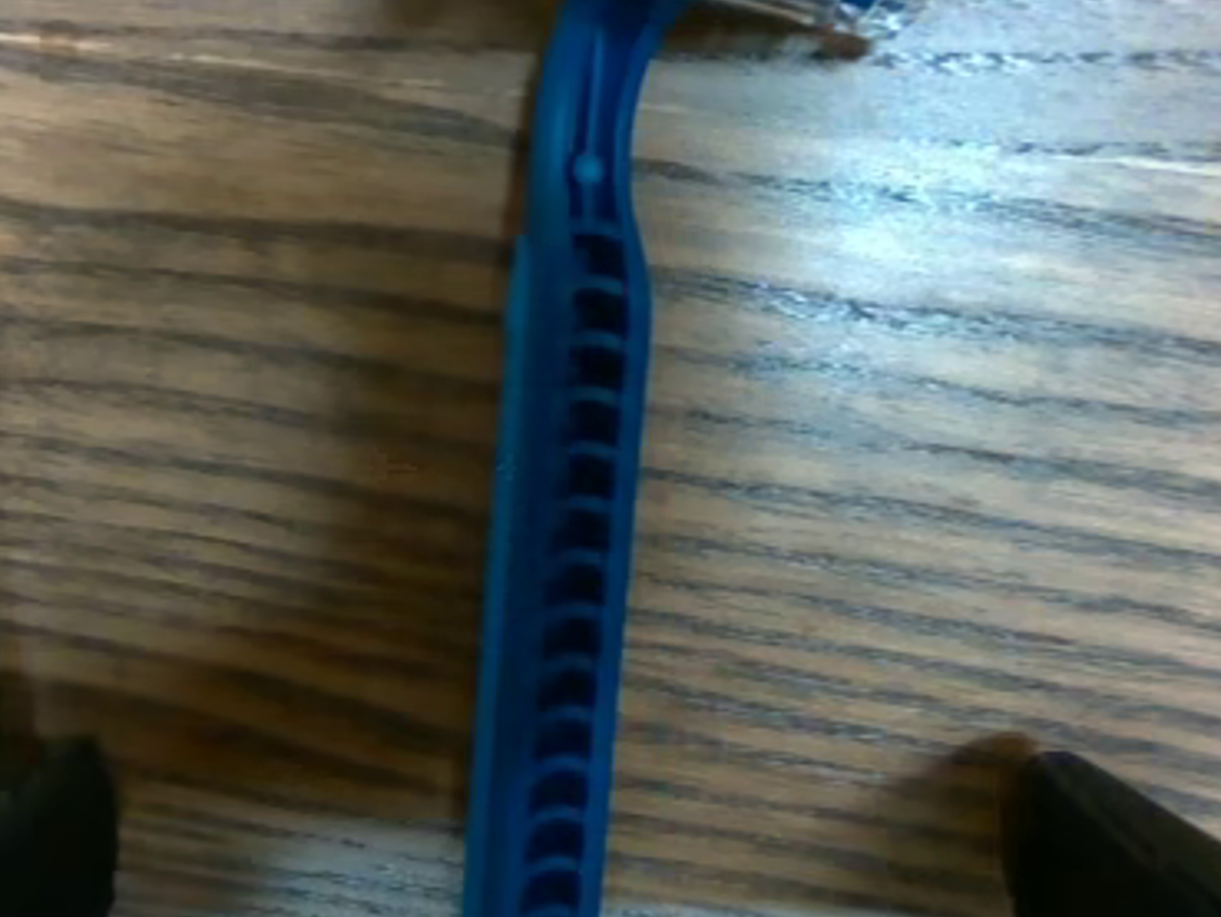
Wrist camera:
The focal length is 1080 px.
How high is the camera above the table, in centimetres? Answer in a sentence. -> The lens's height over the table is 9.4 cm.
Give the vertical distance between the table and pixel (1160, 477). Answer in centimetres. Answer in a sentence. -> Pixel (1160, 477) is 0.0 cm above the table.
